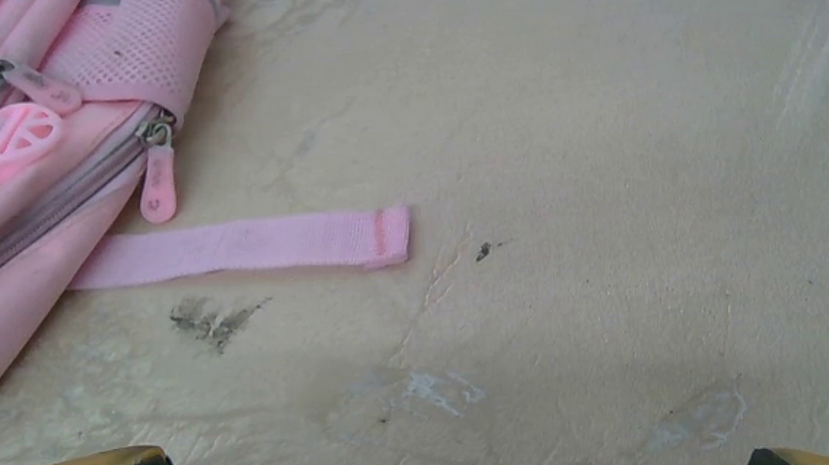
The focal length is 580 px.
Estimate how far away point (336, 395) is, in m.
0.178
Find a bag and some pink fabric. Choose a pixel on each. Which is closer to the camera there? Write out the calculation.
Bag: pixel (108, 15), depth ≈ 26.4 cm
Pink fabric: pixel (371, 241), depth ≈ 21.4 cm
Depths: 21.4 < 26.4
Answer: pink fabric
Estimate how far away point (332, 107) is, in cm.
26.9
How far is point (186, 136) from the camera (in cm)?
26.8
